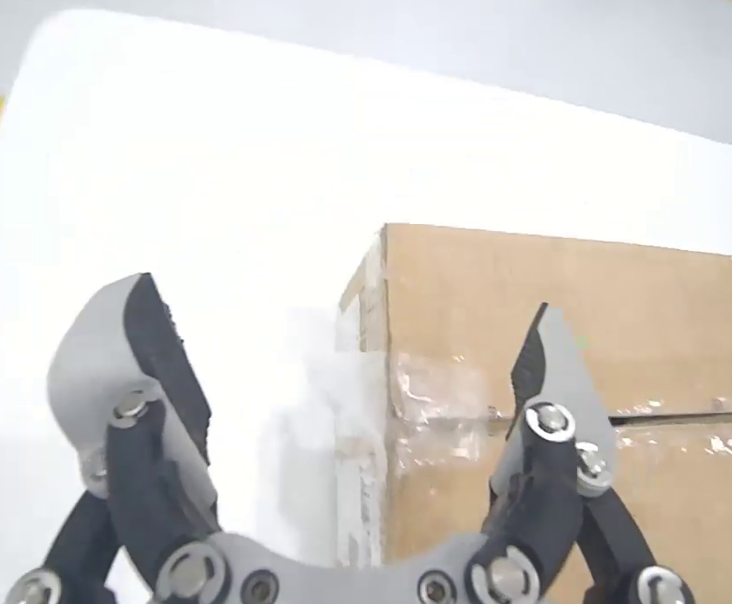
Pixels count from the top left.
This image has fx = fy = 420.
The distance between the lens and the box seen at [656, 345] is 11 inches.
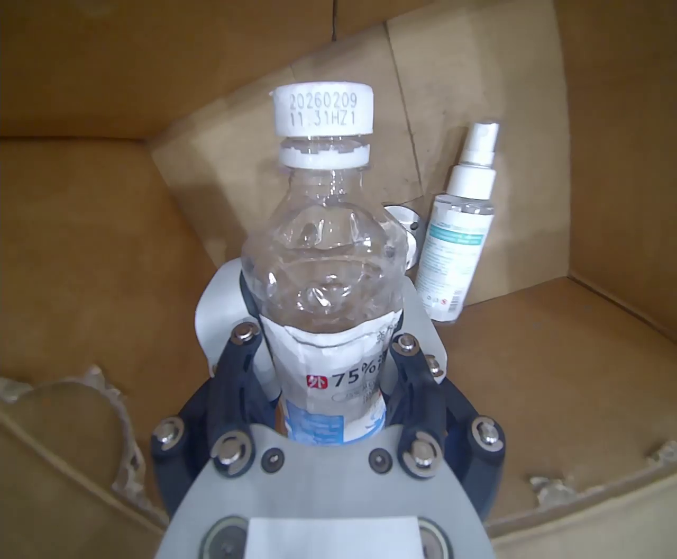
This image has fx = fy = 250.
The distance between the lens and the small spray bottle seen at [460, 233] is 7 inches.
